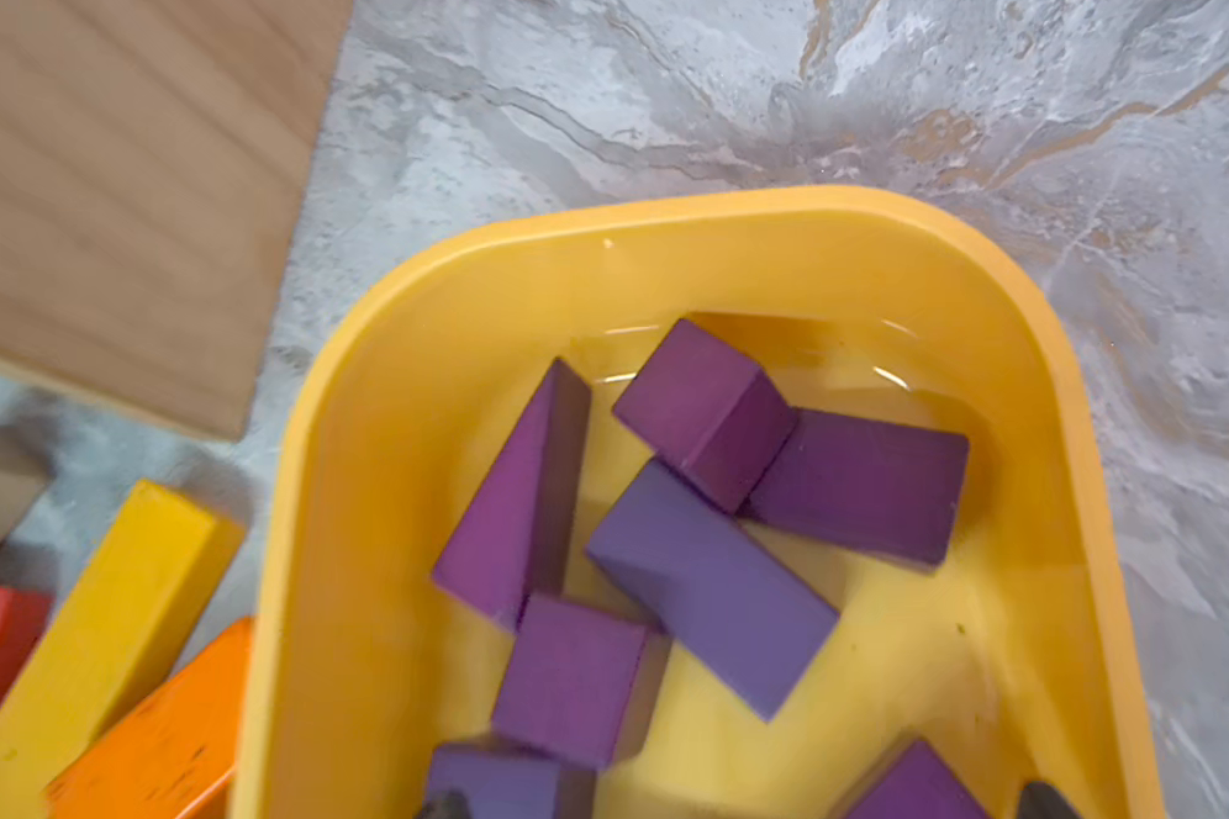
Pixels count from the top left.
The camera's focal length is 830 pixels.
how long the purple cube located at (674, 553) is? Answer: roughly 5.9 centimeters
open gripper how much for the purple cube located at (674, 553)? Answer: roughly 2.9 centimeters
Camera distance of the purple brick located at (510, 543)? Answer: roughly 19.9 centimeters
